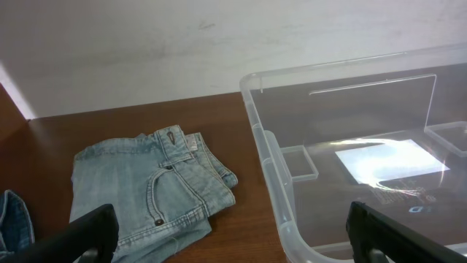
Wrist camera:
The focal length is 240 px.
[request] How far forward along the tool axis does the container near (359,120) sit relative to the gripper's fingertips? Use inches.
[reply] 11.0in more.
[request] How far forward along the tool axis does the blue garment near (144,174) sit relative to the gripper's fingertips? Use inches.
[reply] 8.2in more.
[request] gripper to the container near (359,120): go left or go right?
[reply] The container near (359,120)? right.
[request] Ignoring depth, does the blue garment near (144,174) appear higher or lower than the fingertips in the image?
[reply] The blue garment near (144,174) is higher in the image.
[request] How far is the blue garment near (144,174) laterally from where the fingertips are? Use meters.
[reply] Roughly 0.129m left for the blue garment near (144,174).
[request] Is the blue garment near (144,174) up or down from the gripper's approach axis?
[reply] Go down.
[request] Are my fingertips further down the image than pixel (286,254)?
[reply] No.
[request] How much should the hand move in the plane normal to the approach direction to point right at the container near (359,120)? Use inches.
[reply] You'd move 8.0in right and 3.1in down.
